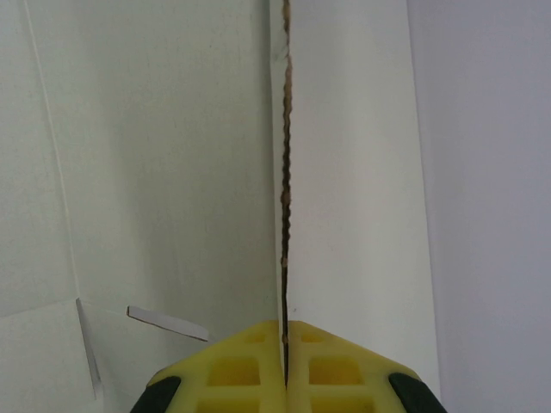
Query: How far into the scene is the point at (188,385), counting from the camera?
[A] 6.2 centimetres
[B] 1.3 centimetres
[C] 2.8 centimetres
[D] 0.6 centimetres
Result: [A] 6.2 centimetres
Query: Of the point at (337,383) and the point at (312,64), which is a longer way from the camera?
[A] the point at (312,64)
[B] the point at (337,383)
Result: [A] the point at (312,64)
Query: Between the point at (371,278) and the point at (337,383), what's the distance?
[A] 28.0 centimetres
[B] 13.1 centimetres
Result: [A] 28.0 centimetres
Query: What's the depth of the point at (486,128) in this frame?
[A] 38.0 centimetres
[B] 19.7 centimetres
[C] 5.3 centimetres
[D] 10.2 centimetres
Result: [A] 38.0 centimetres
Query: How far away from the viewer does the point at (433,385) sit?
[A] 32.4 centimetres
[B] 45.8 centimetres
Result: [B] 45.8 centimetres
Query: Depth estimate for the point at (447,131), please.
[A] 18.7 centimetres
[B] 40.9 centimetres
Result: [B] 40.9 centimetres
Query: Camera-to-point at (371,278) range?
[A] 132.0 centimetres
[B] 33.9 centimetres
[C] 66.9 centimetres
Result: [B] 33.9 centimetres
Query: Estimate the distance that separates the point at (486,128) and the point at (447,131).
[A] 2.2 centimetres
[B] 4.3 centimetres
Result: [B] 4.3 centimetres
